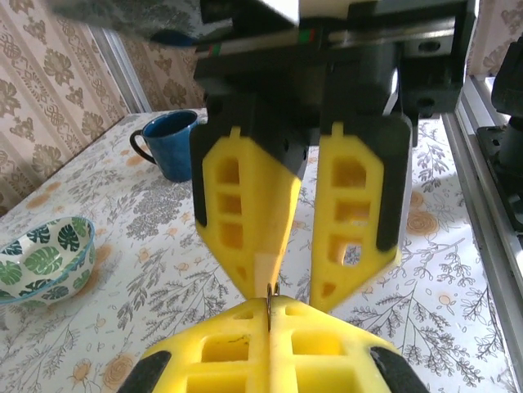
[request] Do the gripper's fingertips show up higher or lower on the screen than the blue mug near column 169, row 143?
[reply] Lower.
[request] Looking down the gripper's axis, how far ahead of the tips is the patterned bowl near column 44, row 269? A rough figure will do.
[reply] Approx. 24 cm.
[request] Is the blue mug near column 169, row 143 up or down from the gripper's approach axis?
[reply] Down.
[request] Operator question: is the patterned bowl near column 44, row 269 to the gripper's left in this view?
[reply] yes
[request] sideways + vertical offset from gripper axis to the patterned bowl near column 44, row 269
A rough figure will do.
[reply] Left by 28 cm, down by 18 cm.
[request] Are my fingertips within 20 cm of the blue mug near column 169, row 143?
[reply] no
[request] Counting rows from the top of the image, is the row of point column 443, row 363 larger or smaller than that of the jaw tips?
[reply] Larger.
